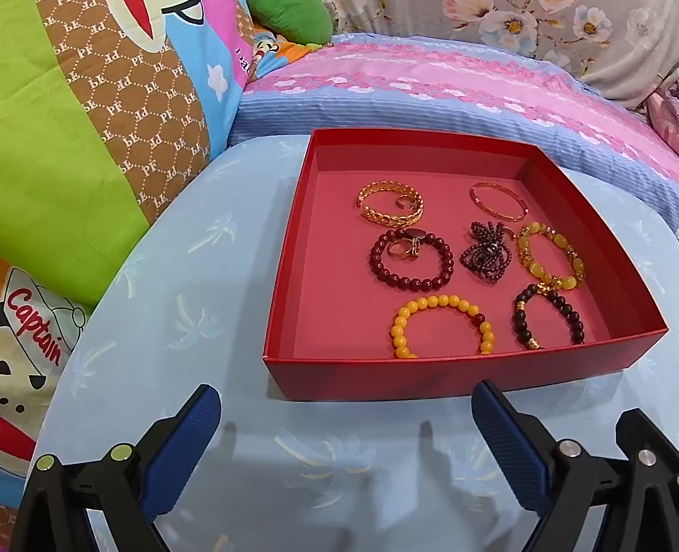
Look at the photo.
which of the spot at pixel 455,384 and the spot at pixel 582,223 does the camera see from farther away
The spot at pixel 582,223.

Nearer to camera: the spot at pixel 303,137, or the spot at pixel 216,443?
The spot at pixel 216,443.

Work out how much farther the spot at pixel 128,322 lies from the camera than the spot at pixel 490,415 does.
0.108 m.

The spot at pixel 414,84 — depth?
0.455 m.

Distance, the spot at pixel 455,384 to the spot at pixel 303,137?
0.355 m.

